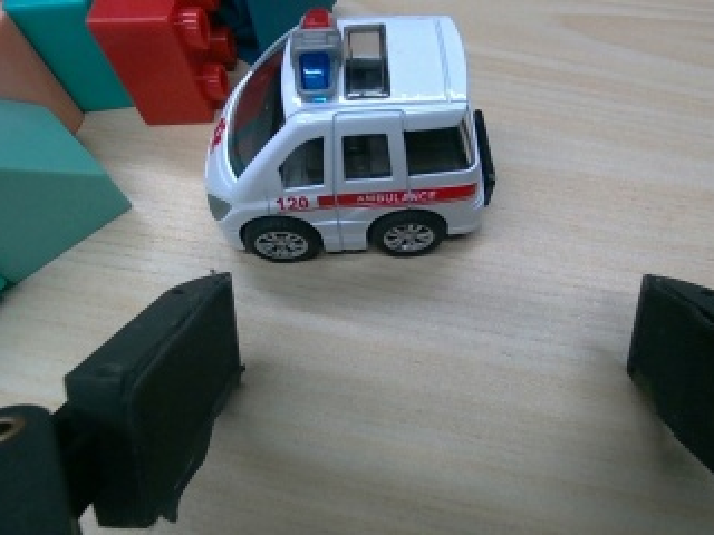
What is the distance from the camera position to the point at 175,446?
0.068 m

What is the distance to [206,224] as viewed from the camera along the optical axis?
123 millimetres

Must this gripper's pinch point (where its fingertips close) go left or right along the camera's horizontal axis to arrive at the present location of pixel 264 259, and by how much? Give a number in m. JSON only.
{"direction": "left", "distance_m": 0.038}

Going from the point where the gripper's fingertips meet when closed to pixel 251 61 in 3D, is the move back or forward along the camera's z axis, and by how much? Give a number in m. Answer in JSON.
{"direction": "forward", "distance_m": 0.038}

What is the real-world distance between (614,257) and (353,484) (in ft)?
0.254

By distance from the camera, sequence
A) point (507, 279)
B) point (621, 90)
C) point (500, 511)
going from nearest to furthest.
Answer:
point (500, 511) < point (507, 279) < point (621, 90)

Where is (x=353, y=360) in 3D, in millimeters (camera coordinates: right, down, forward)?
(0, 20, 103)

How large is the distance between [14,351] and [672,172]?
0.163 meters

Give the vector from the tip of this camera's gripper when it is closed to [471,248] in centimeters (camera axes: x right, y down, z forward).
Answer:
(1.1, -1.1, 0.3)

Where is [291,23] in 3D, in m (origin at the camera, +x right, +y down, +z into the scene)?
(-0.019, -0.071, 0.142)

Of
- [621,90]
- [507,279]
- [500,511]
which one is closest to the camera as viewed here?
[500,511]

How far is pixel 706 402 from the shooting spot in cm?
6.7

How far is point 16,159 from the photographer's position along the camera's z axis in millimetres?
104

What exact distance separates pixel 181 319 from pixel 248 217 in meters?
0.036

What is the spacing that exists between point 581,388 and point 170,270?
0.095 metres

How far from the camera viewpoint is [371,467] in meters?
0.093

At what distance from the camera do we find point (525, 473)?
0.294 feet

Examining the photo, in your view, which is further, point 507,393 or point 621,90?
point 621,90

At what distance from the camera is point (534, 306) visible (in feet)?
0.348

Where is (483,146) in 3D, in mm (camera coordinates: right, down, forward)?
(28, -27, 106)

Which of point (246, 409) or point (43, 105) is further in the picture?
point (43, 105)

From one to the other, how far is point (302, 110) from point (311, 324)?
0.046 meters

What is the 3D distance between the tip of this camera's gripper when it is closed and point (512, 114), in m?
0.061

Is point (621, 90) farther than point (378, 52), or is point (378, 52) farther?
point (621, 90)

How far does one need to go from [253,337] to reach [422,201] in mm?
47

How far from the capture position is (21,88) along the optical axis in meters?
0.123

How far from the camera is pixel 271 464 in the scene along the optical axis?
0.094m
